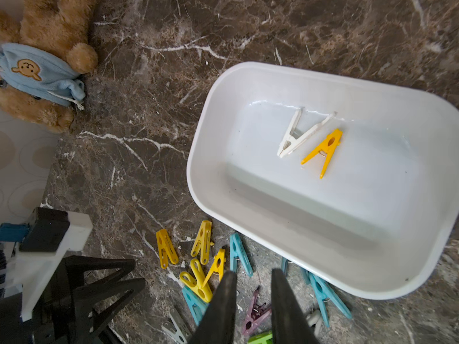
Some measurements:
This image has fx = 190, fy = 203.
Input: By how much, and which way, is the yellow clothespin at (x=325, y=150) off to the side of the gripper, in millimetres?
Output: right 82 mm
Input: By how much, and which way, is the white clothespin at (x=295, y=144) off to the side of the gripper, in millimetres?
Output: right 50 mm
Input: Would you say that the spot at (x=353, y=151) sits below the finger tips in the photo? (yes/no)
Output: no
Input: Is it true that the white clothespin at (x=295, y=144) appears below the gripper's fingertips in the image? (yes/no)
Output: no
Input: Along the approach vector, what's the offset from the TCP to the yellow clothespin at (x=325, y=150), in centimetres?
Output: 14.6 cm
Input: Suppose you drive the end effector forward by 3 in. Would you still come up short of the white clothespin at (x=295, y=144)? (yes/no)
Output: yes
